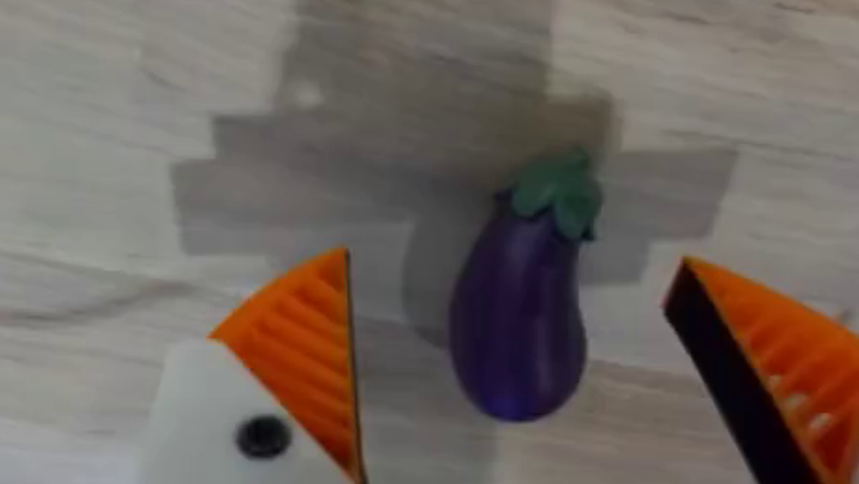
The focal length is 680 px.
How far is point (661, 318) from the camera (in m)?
0.252
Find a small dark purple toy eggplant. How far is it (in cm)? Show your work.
Location: (521, 311)
Edges: (457, 277), (576, 288)
Apparent size = √((576 − 457)² + (288 − 277)²) = 120 px
Real size ≈ 3.5 cm
Distance = focal length × real size ÷ apparent size = 680 × 3.5 ÷ 120 = 19.8 cm
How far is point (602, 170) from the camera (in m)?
0.219
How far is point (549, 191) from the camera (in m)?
0.190
